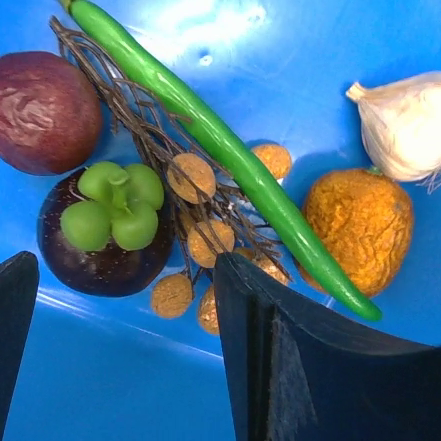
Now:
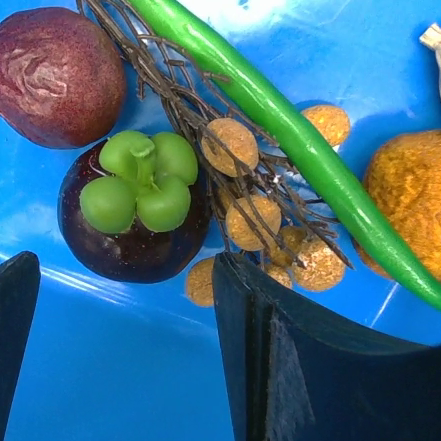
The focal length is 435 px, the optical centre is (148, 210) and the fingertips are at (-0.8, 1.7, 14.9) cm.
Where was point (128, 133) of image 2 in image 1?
[105, 164]
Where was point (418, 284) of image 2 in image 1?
[346, 296]
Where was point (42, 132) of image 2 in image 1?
[27, 160]
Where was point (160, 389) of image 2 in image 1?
[129, 394]
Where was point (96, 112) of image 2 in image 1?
[77, 145]
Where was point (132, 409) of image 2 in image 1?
[105, 412]
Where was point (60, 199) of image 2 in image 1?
[41, 220]
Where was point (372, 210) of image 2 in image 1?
[309, 234]
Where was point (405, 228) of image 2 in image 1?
[335, 249]
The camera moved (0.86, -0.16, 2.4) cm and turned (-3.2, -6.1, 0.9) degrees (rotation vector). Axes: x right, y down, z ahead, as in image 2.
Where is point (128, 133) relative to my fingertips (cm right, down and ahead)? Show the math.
Same point in image 1: (105, 164)
Lens distortion: small
With the camera's turn undone = (105, 164) rotated by (3.2, 6.1, -0.9) degrees = (150, 140)
Disparity in x = 150 − 128 = 22 px
Pixels from centre = 150 − 148 = 2 px
Depth = (focal length × move right − pixels from centre × move ahead) / disparity = (435 × 0.86 − 2 × 2.4) / 22 = (374.1 − 4.8) / 22 = 369.3 / 22 = 16.8 cm
Right of the camera = (x − centre x) × depth / focal length = (128 − 148) × 16.8 / 435 = -0.8 cm
Down from the camera = (y − centre y) × depth / focal length = (133 − 210) × 16.8 / 435 = -3.0 cm
Offset = (right, down, depth) − fingertips = (-0.8, -3.0, 16.8) − (-0.8, 1.7, 14.9) = (0.0, -4.7, 1.9) cm
If I closed now, would that point be between the fingertips? no
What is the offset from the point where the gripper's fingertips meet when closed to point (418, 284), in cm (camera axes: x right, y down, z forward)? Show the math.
Same point in image 1: (346, 296)
Lens distortion: small
With the camera's turn undone = (346, 296) rotated by (3.2, 6.1, -0.9) degrees = (404, 272)
Disparity in x = 404 − 418 = -14 px
Pixels from centre = 404 − 148 = 256 px
Depth = (focal length × move right − pixels from centre × move ahead) / disparity = (435 × 0.86 − 256 × 2.4) / (-14) = (374.1 − 614.4) / (-14) = -240.3 / (-14) = 17.2 cm
Right of the camera = (x − centre x) × depth / focal length = (418 − 148) × 17.2 / 435 = 10.7 cm
Down from the camera = (y − centre y) × depth / focal length = (284 − 210) × 17.2 / 435 = 2.9 cm
Offset = (right, down, depth) − fingertips = (10.7, 2.9, 17.2) − (-0.8, 1.7, 14.9) = (11.5, 1.2, 2.3) cm
If I closed now, would that point be between the fingertips? no
